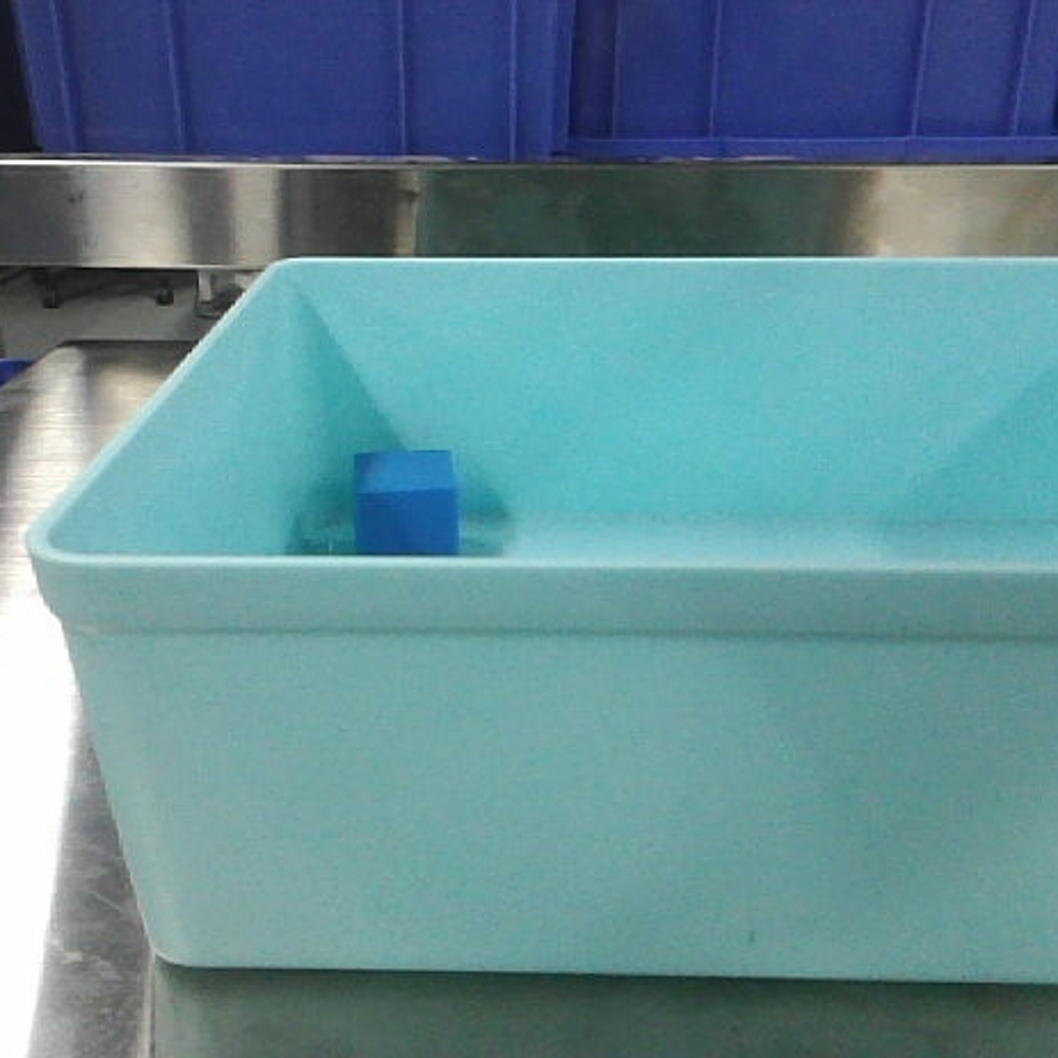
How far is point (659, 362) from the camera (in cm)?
41.2
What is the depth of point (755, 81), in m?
0.77
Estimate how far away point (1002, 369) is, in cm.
41.1
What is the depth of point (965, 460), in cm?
42.4
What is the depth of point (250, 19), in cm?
67.2
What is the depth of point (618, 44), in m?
0.77
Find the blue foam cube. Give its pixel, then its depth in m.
(410, 501), 0.377 m
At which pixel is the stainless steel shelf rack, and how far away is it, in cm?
(51, 215), 63.5 cm
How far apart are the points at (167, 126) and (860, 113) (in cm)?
46.4
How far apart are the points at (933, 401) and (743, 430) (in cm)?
7.0
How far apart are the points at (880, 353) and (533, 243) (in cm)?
26.6
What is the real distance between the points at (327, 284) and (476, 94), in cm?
32.5
